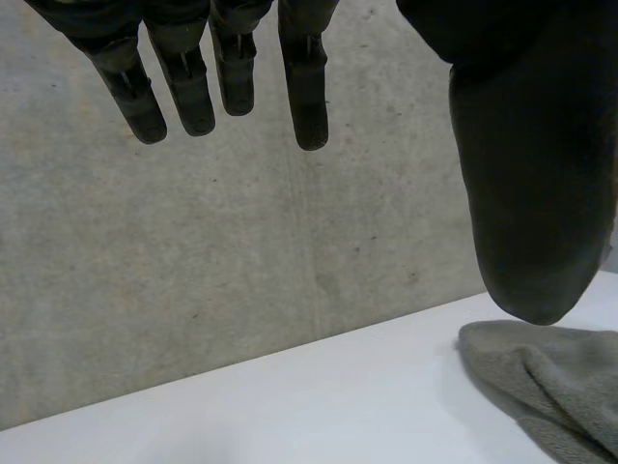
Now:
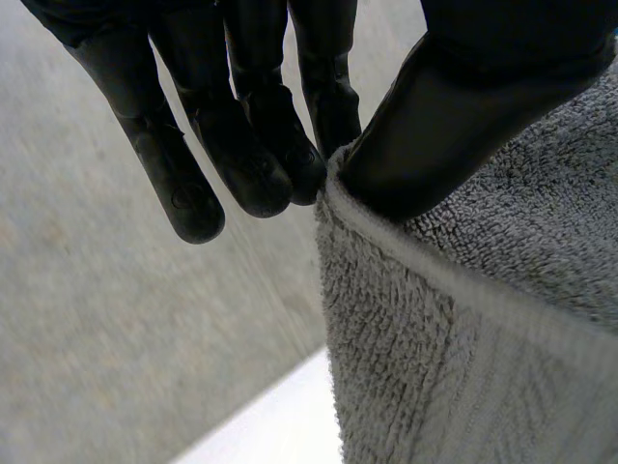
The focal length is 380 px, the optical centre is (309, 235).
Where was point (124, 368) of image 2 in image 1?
[149, 282]
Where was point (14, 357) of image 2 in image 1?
[60, 235]
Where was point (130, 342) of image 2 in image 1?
[163, 261]
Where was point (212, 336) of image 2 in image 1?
[239, 284]
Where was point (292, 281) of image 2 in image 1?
[332, 261]
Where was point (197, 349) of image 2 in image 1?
[221, 290]
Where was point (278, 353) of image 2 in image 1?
[294, 323]
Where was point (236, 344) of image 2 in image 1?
[258, 300]
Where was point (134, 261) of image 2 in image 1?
[193, 186]
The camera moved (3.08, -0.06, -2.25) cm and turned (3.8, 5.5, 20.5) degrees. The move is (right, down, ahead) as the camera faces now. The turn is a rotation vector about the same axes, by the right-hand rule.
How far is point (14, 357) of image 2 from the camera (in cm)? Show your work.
Match in image 1: (60, 235)
Lens distortion: small
Without the rotation = (60, 235) rotated by (-3.8, -5.5, -20.5) degrees = (24, 362)
Disparity in x = 24 - 14 = 10 px
Pixels from centre = 24 - 309 = -285 px
Depth = (focal length * move right - pixels from centre * move ahead) / disparity = (380 * 3.08 - (-285) * (-2.25)) / 10 = (1170.4 - 641.25) / 10 = 529.15 / 10 = 52.9 cm
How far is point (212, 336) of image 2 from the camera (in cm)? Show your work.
Match in image 1: (239, 284)
Lens distortion: small
Without the rotation = (239, 284) rotated by (-3.8, -5.5, -20.5) degrees = (227, 339)
Disparity in x = 227 - 212 = 15 px
Pixels from centre = 227 - 309 = -82 px
Depth = (focal length * move right - pixels from centre * move ahead) / disparity = (380 * 3.08 - (-82) * (-2.25)) / 15 = (1170.4 - 184.5) / 15 = 985.9 / 15 = 65.7 cm
